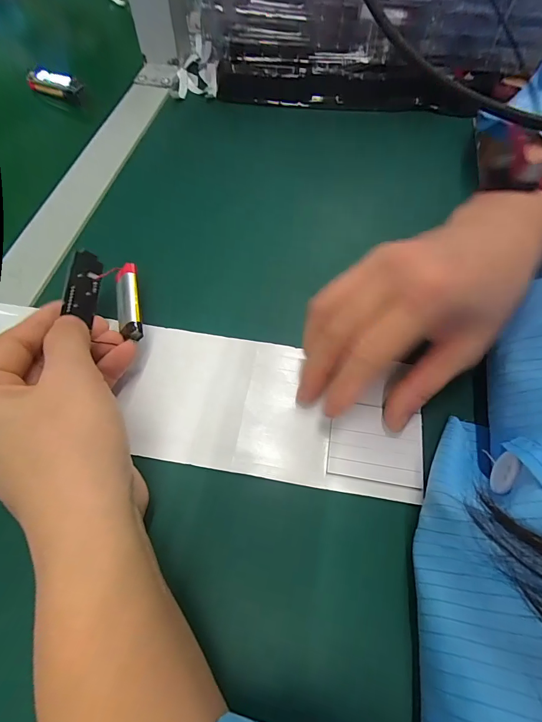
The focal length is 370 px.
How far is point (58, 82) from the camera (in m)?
0.359
